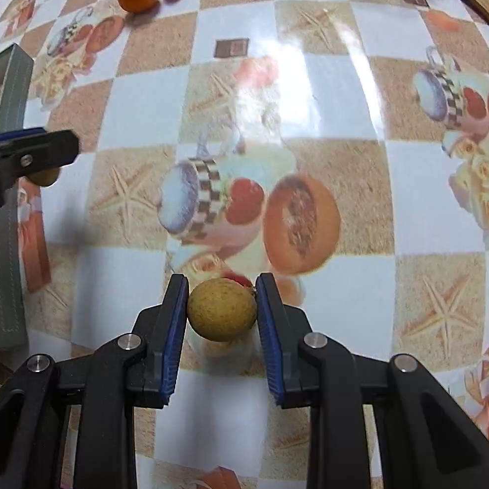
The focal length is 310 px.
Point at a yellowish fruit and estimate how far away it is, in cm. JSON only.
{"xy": [220, 308], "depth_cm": 10.1}
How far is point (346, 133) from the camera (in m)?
0.163
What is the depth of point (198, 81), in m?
0.197
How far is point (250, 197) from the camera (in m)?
0.167
